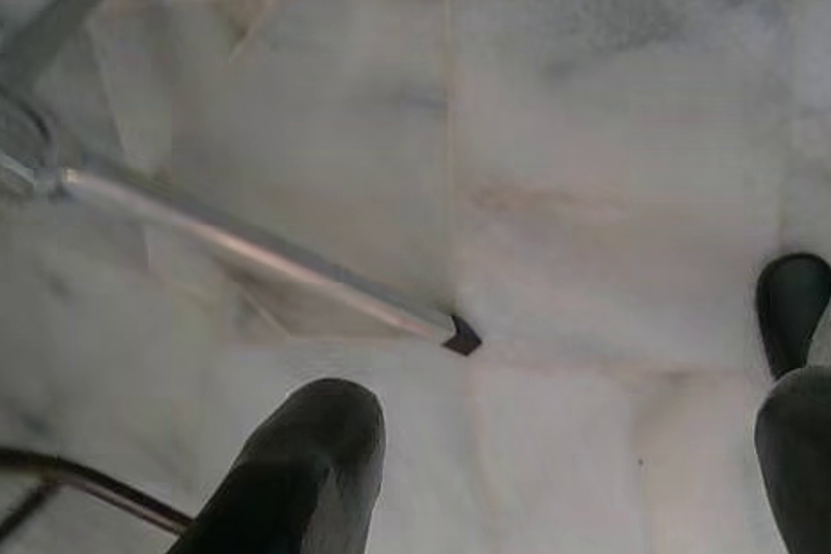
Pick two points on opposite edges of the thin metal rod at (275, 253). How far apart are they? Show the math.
Actual span ≈ 31.5 cm
Edge pixels: (64, 168), (456, 327)
Span in pixels = sqrt((456 - 64)^2 + (327 - 168)^2) = 423 px
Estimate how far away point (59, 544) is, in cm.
84.7
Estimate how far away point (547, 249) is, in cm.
61.0
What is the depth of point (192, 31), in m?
0.622
